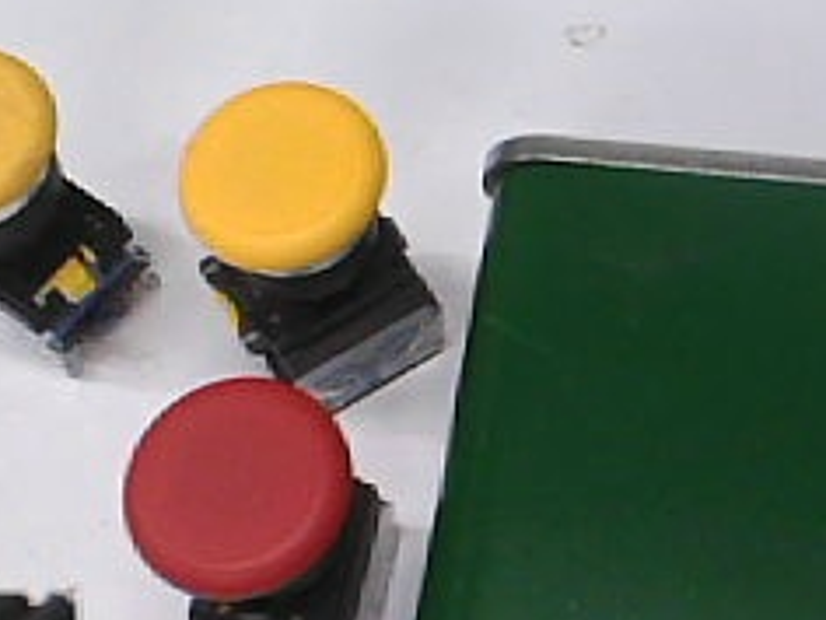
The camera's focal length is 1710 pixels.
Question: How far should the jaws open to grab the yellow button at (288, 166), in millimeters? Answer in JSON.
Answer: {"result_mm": 37}

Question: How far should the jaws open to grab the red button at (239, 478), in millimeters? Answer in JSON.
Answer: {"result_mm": 37}

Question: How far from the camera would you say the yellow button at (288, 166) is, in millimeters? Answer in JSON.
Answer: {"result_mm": 309}

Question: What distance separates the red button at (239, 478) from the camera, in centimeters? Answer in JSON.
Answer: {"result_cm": 28.4}

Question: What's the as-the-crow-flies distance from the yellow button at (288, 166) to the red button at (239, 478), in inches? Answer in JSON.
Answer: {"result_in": 2.3}

